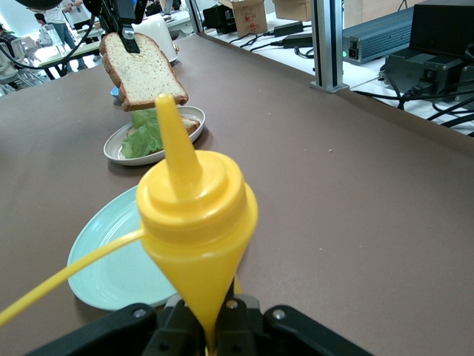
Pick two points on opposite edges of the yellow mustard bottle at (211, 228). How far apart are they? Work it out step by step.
Physical size ≈ 3.7 cm
Endpoints: (141, 214), (250, 237)
Apparent size = √((250 - 141)² + (237 - 214)²) = 111 px
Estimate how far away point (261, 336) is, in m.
0.106
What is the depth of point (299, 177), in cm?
37.1
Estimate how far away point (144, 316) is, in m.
0.108
